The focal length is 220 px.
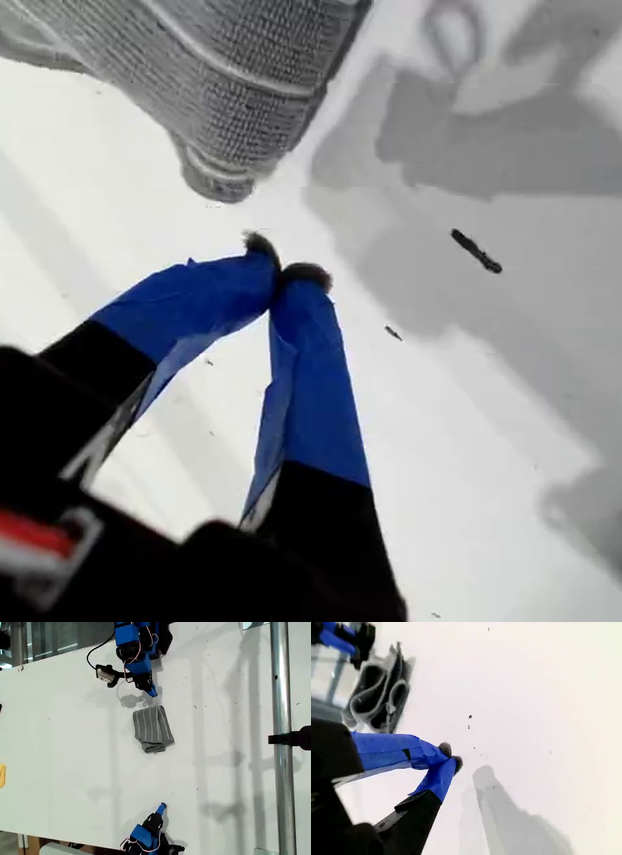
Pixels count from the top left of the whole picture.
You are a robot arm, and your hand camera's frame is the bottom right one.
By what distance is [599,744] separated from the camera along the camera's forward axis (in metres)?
0.11
